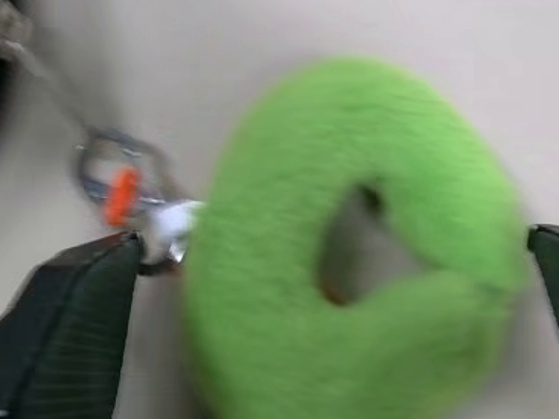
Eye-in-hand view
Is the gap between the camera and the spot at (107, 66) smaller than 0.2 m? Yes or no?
yes
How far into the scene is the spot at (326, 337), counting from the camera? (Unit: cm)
9.5 cm
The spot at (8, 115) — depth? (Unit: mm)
123 mm
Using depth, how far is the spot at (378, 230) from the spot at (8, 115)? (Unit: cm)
8.0 cm
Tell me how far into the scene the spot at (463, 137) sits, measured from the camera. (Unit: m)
0.116 m
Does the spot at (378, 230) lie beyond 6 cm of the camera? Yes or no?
yes
